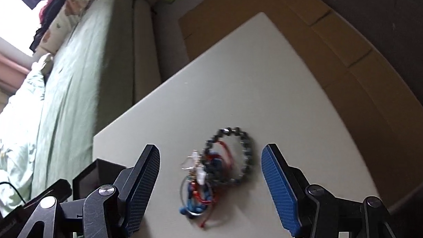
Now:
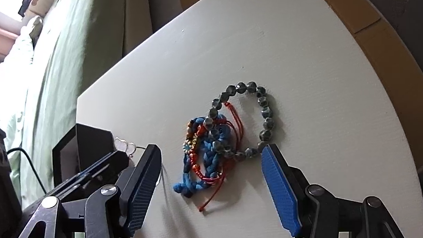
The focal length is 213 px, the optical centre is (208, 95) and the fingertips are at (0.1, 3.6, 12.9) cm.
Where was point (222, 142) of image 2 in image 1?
[214, 173]
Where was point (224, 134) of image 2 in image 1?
[216, 166]
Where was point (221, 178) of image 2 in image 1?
[216, 201]
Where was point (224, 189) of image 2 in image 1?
[218, 210]
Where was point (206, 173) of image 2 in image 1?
[205, 197]
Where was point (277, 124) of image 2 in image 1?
[256, 161]
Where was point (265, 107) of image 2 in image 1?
[246, 147]
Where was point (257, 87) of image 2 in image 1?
[241, 131]
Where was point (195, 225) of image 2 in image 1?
out of view
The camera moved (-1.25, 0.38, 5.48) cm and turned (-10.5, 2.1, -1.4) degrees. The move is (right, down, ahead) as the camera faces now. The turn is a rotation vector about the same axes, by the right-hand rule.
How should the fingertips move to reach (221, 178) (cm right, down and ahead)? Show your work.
In image 1: (216, 201)
Lens distortion: too large to triangulate
Depth ≈ 16.8 cm
Right of the camera ≈ 1.1 cm
Down from the camera ≈ 6.9 cm
From the fingertips = (right, down, depth) - fingertips = (1.1, 6.9, 16.8) - (0.1, 3.6, 12.9) = (1.0, 3.3, 3.9) cm
Between the fingers? no
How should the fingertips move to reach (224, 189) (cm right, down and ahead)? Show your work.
In image 1: (218, 210)
Lens distortion: too large to triangulate
Depth ≈ 17.2 cm
Right of the camera ≈ 1.4 cm
Down from the camera ≈ 8.2 cm
From the fingertips = (right, down, depth) - fingertips = (1.4, 8.2, 17.2) - (0.1, 3.6, 12.9) = (1.3, 4.6, 4.3) cm
Between the fingers? no
